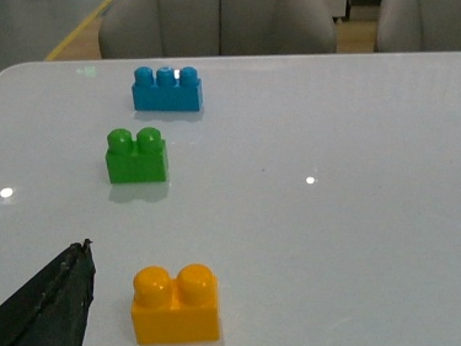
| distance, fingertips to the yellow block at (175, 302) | 28.0 cm |
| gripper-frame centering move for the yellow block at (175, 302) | left 5.2 cm, then down 21.6 cm |
